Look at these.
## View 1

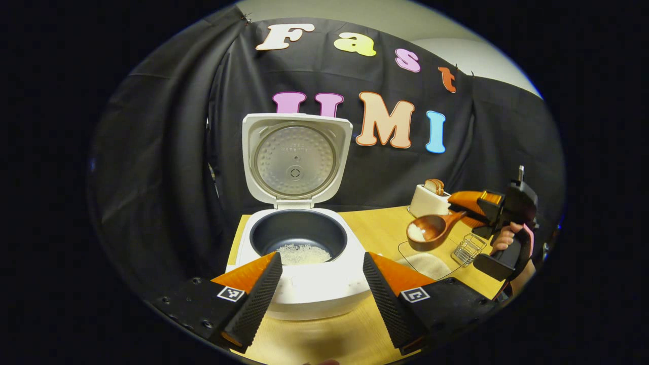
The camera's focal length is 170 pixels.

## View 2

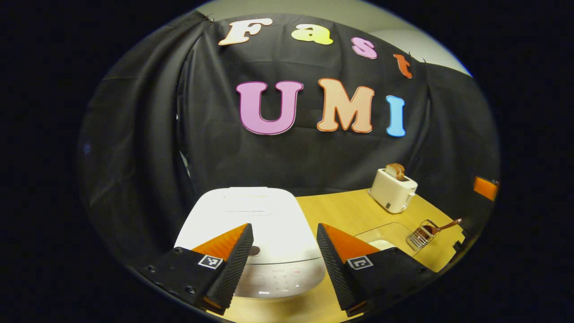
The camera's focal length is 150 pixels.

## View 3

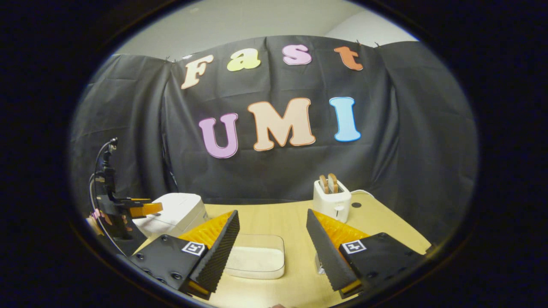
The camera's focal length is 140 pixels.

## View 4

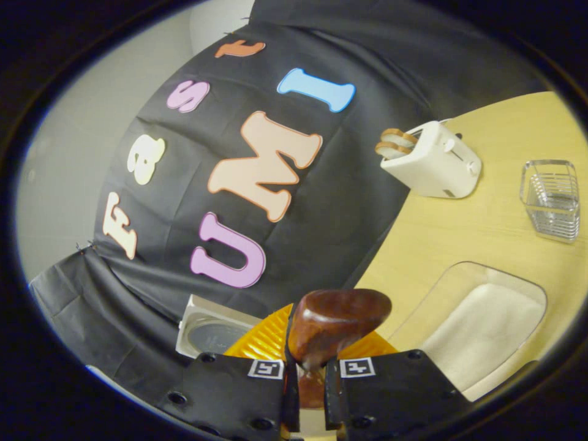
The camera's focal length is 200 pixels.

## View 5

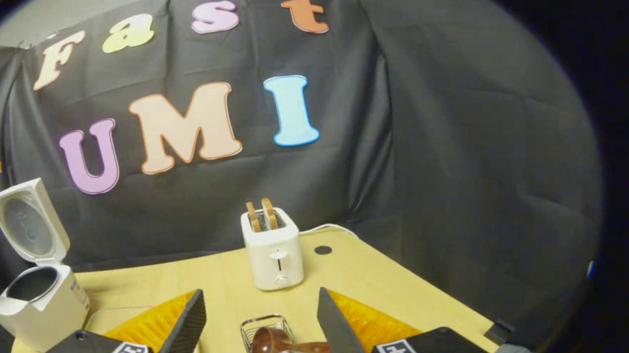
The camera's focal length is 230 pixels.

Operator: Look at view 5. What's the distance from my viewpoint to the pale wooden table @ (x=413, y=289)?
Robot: around 45.4 cm
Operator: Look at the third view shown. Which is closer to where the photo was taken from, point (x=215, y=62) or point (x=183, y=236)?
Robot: point (x=183, y=236)
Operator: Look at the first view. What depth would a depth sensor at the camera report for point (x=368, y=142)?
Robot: around 69.7 cm
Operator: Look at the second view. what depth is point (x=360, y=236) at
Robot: around 37.6 cm
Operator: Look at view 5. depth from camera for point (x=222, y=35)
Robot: around 68.6 cm
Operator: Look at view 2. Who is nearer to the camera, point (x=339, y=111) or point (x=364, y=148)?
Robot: point (x=339, y=111)
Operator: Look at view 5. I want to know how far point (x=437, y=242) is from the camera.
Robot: around 82.8 cm
